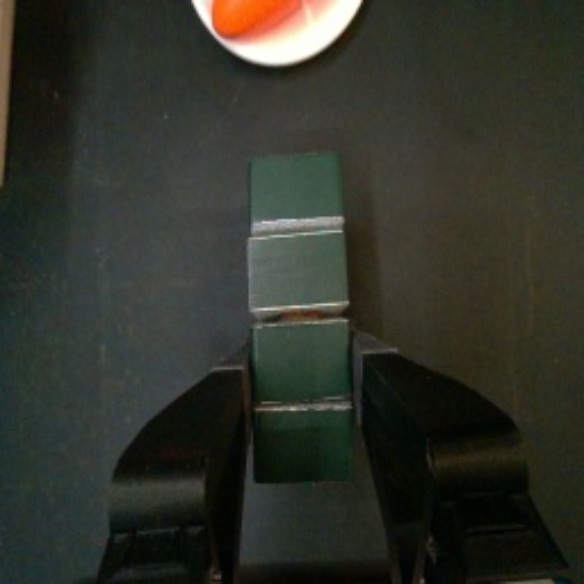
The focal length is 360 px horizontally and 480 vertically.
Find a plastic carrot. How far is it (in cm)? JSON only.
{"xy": [231, 19], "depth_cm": 17.2}
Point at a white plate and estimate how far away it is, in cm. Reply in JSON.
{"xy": [318, 26], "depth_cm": 18.2}
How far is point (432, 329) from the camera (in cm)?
18.7
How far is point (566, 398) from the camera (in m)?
0.184
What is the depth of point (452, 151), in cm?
18.6
